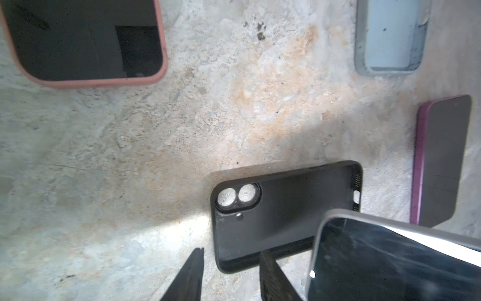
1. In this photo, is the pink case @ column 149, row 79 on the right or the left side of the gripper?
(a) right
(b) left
(b)
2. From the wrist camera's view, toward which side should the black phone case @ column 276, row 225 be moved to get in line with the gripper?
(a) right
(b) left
(b)
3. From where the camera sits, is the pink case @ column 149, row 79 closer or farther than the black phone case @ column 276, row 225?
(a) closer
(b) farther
(a)
